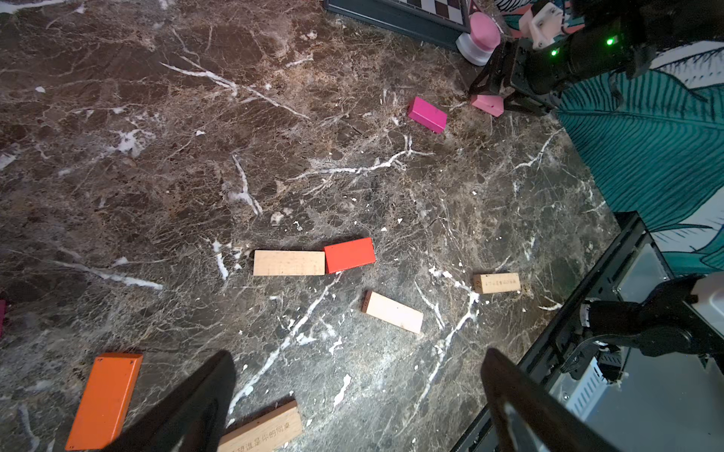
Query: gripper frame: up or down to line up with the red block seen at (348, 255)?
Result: To aim directly at the red block seen at (348, 255), the end effector must shift, in its own frame, down.
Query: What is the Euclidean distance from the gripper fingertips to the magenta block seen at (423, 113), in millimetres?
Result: Approximately 369 millimetres.
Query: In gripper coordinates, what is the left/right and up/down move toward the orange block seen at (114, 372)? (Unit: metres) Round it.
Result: Aligning the claw with the orange block seen at (114, 372) in the gripper frame takes 0.20 metres left and 0.11 metres down.
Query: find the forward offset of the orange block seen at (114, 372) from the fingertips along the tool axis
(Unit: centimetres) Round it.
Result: Looks like 7 centimetres.
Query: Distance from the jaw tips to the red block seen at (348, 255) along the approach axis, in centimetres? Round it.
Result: The red block seen at (348, 255) is 19 centimetres ahead.
